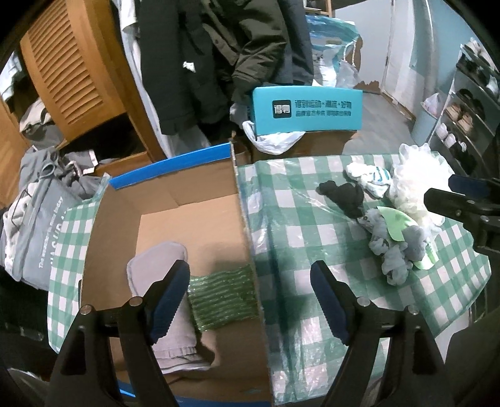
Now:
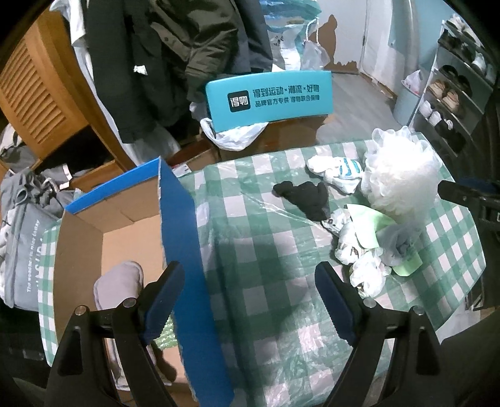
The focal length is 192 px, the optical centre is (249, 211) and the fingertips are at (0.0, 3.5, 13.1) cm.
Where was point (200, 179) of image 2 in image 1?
[251, 172]
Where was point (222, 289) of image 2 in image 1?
[273, 270]
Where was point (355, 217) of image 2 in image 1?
[385, 215]
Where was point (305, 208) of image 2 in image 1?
[344, 205]
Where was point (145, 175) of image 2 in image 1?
[213, 157]
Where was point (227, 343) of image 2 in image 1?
[273, 324]
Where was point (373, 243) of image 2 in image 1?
[400, 237]
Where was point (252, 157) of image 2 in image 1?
[299, 159]
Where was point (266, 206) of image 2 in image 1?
[311, 201]
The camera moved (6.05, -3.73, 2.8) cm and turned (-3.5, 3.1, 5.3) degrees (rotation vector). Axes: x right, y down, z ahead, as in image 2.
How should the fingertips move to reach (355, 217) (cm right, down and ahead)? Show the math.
Match in image 1: (385, 215)
Lens distortion: too large to triangulate
Depth ≈ 23.8 cm
Right of the camera ≈ 14.8 cm
Down from the camera ≈ 0.9 cm
From the fingertips = (right, down, depth) − fingertips = (14.8, 0.9, 23.8) − (0.0, 3.5, 13.1) = (14.8, -2.6, 10.7) cm
Between the fingers? no
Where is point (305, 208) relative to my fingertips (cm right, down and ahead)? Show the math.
Match in image 1: (344, 205)
Lens distortion: too large to triangulate
Depth ≈ 27.6 cm
Right of the camera ≈ 8.4 cm
Down from the camera ≈ -0.4 cm
From the fingertips = (right, down, depth) − fingertips = (8.4, -0.4, 27.6) − (0.0, 3.5, 13.1) = (8.4, -3.9, 14.5) cm
Between the fingers? no
